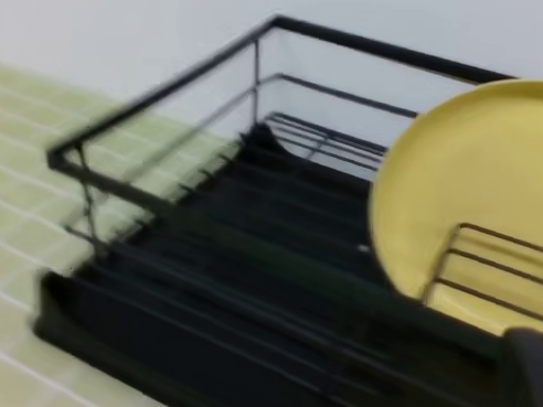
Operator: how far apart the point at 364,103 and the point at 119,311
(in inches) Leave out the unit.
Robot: 11
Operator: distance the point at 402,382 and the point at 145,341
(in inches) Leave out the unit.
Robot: 6
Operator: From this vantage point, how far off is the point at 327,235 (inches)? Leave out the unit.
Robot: 21
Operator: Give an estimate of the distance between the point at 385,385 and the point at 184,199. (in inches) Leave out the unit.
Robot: 9
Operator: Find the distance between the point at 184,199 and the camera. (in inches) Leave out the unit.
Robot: 22
